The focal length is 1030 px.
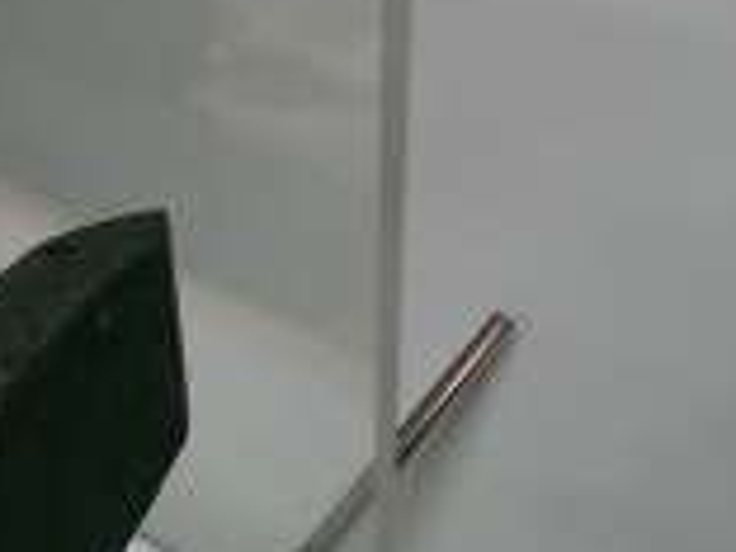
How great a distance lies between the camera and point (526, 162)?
236 mm

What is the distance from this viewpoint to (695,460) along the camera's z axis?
7.21 inches

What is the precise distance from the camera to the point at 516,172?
0.769ft

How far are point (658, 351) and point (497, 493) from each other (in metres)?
0.043

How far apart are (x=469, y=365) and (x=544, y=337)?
16mm

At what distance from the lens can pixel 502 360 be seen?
0.666ft

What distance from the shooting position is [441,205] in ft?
0.758

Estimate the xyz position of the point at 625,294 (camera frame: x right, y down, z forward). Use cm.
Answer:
(5.4, 0.4, 20.8)

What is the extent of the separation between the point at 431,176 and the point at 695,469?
0.301ft

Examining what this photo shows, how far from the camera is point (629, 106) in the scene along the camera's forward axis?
0.798ft

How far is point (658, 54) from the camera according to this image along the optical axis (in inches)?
10.02

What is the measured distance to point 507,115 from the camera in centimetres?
24.7

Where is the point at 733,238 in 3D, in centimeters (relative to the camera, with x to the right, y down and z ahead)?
(7.9, -0.8, 21.4)

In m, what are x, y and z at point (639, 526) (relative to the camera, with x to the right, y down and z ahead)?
(0.048, 0.044, 0.177)

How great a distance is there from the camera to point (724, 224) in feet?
0.711
